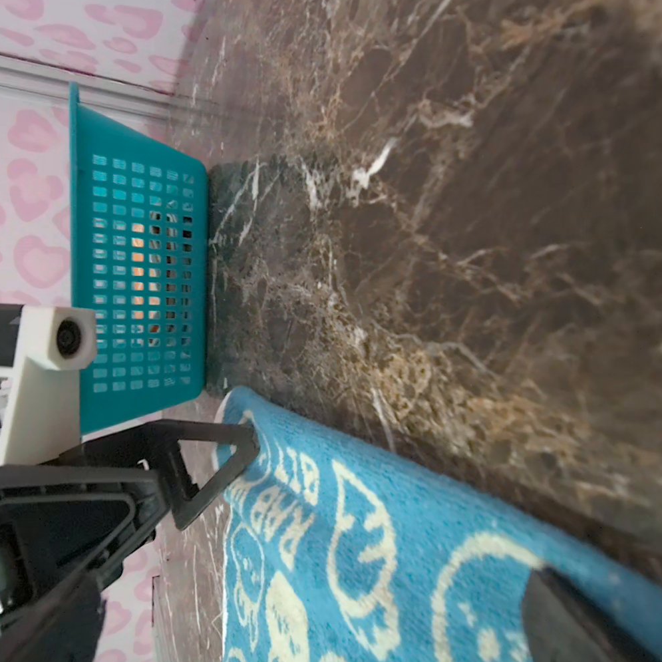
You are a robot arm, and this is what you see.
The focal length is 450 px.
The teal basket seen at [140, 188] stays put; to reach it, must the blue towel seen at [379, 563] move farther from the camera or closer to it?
farther

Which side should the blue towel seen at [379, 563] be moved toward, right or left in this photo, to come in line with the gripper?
left

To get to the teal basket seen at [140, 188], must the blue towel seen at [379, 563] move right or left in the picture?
left

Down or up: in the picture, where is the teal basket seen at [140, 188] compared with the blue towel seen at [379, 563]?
up

